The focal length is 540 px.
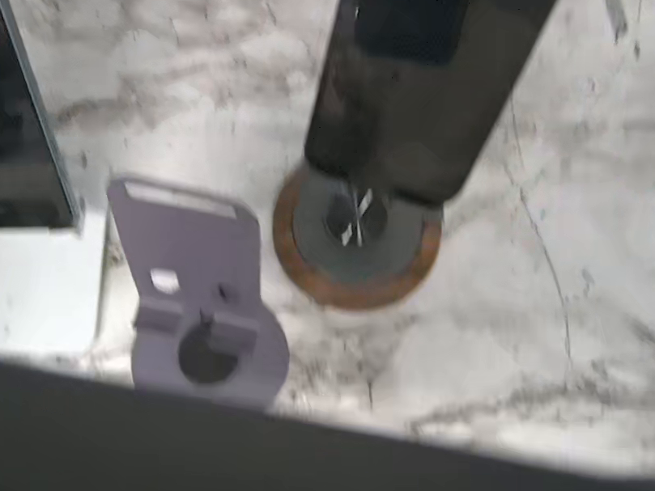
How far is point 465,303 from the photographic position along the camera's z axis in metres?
0.316

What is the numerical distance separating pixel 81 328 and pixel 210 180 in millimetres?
114

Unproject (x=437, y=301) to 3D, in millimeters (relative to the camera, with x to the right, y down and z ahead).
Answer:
(58, 30, 316)

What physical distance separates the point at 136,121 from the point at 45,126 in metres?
0.135

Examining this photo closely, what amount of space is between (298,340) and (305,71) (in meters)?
0.166

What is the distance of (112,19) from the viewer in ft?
1.222

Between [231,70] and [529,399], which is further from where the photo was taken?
[231,70]

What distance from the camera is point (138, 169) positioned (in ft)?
1.100

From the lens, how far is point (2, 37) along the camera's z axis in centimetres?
18.2

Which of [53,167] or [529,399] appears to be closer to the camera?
[53,167]

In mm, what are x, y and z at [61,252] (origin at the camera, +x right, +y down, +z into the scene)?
(-161, 4, 305)

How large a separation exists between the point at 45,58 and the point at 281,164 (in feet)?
0.606

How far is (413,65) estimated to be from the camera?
0.227 meters

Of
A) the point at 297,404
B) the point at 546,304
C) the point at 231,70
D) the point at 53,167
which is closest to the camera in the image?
the point at 53,167

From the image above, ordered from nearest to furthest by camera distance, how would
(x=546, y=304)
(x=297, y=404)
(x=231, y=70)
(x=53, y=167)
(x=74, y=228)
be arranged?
1. (x=53, y=167)
2. (x=74, y=228)
3. (x=297, y=404)
4. (x=546, y=304)
5. (x=231, y=70)

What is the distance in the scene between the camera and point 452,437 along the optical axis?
0.293 meters

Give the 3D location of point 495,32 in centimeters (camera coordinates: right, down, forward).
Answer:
(5.9, -7.2, 21.6)

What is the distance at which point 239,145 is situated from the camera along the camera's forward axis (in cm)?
34.3

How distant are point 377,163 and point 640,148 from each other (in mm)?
185

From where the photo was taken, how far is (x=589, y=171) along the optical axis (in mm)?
346

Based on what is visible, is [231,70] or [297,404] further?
[231,70]

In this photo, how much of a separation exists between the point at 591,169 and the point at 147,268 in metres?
0.262

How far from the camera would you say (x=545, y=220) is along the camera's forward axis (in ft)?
1.098
